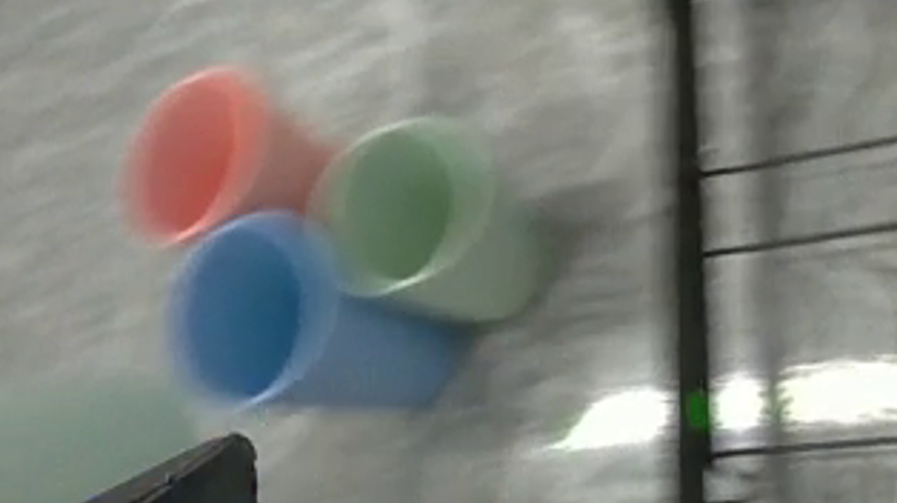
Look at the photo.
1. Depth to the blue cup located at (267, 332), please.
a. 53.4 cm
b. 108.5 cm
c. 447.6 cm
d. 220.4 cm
a
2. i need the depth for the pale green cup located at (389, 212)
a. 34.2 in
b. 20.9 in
b
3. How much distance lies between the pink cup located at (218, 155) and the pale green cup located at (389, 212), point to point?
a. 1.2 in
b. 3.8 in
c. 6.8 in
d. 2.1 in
b
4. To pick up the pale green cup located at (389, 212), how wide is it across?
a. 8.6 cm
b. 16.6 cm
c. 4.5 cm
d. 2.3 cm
a
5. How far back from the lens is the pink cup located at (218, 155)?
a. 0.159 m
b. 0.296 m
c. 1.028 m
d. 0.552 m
d
